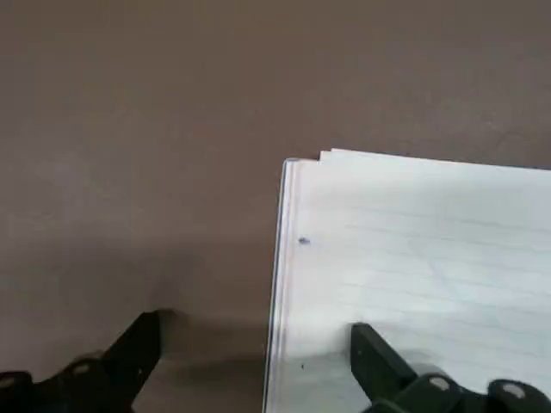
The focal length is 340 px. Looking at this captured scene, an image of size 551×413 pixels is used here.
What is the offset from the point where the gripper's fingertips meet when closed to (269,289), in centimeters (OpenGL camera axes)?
(0.5, 1.6, 0.9)

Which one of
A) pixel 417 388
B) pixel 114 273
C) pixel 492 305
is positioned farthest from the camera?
pixel 114 273

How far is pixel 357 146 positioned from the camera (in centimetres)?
14.3

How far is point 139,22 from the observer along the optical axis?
152 mm

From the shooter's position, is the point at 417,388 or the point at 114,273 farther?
the point at 114,273

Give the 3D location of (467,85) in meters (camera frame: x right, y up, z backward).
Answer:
(0.080, 0.053, -0.140)

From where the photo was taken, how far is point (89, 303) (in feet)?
0.51

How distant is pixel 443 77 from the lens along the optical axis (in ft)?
0.46

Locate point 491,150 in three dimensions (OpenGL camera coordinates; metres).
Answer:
(0.090, 0.026, -0.139)

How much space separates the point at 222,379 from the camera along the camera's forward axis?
149 mm

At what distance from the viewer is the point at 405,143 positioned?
0.465 feet

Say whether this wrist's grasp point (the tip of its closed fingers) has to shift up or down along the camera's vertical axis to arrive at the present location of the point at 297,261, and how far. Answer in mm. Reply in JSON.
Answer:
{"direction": "up", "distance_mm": 30}

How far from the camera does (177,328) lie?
0.15 meters

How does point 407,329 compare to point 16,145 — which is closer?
point 407,329

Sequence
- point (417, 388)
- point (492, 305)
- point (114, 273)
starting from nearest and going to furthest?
1. point (417, 388)
2. point (492, 305)
3. point (114, 273)

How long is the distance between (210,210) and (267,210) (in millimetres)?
25

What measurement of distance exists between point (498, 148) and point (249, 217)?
10.9 cm

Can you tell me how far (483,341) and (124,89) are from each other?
0.19 metres

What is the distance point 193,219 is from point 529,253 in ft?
0.46

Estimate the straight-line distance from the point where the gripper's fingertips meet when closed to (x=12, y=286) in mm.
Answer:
118

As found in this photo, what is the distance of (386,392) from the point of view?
0.262 ft

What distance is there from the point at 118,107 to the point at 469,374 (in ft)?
0.62

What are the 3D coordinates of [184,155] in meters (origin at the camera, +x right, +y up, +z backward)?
(-0.042, 0.025, -0.150)

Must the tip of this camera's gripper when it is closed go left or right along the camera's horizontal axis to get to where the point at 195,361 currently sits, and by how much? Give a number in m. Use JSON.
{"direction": "left", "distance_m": 0.029}

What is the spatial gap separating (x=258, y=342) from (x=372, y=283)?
5.6cm

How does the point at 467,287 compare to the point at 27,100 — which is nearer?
the point at 467,287

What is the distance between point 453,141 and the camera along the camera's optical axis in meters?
0.14
